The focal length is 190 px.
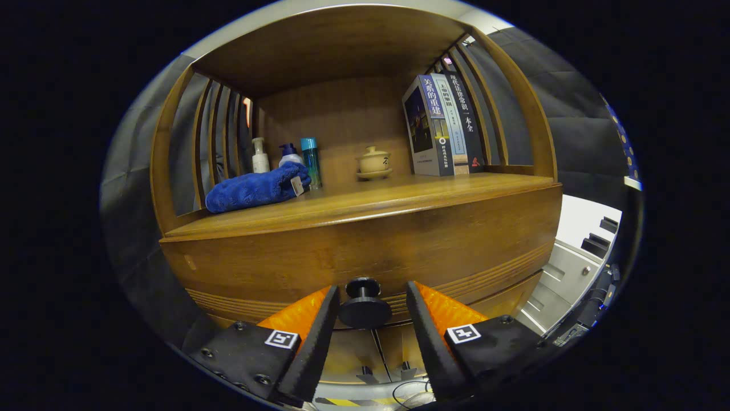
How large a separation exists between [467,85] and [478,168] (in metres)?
0.23

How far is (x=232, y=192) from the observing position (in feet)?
0.84

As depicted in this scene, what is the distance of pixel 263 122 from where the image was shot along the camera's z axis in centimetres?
50.6

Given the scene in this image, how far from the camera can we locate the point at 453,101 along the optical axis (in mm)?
289

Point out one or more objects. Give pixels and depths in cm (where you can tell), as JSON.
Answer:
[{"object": "lidded cup", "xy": [373, 161], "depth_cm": 46.3}, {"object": "blue towel", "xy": [253, 188], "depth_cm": 26.5}, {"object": "dark round knob", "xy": [365, 303]}, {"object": "countertop", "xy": [365, 203]}]

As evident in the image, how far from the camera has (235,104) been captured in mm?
371

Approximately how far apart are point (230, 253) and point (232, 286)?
0.187 feet

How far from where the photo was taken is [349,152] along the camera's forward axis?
55.8 centimetres

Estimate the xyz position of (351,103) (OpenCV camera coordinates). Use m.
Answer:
(-0.065, -0.416, 0.514)

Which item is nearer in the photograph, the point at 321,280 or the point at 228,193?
the point at 321,280

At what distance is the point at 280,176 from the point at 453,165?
0.32 meters

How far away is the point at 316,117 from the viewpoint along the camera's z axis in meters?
0.52

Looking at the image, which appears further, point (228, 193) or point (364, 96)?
point (364, 96)

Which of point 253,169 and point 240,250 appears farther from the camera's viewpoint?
point 253,169

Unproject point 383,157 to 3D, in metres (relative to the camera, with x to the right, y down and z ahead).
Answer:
(0.032, -0.166, 0.470)

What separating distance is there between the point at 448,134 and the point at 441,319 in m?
0.35

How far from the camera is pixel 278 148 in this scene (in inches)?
21.09

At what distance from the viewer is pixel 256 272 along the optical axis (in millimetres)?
140
